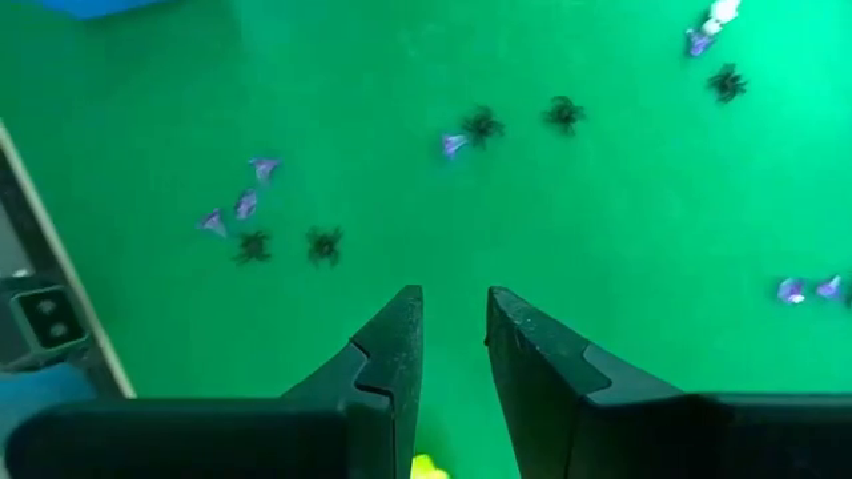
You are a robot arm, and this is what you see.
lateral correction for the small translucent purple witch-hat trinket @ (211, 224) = left
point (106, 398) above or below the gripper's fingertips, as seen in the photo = below
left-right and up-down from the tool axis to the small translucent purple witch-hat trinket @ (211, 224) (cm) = left by 17.2 and down by 4.9
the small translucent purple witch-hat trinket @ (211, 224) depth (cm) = 32.8
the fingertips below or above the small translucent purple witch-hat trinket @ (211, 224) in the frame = below
